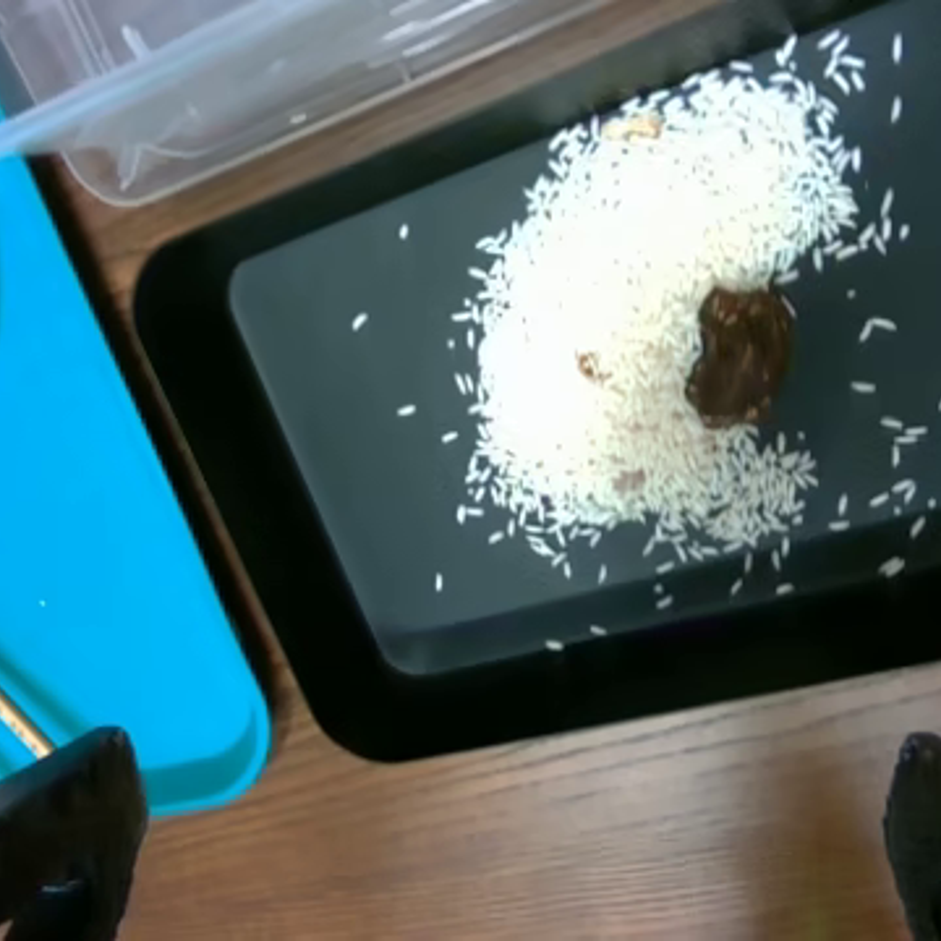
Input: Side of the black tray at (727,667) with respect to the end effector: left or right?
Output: Right.
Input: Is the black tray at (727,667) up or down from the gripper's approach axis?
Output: Down.
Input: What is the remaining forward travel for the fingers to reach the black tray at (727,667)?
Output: About 160 mm.
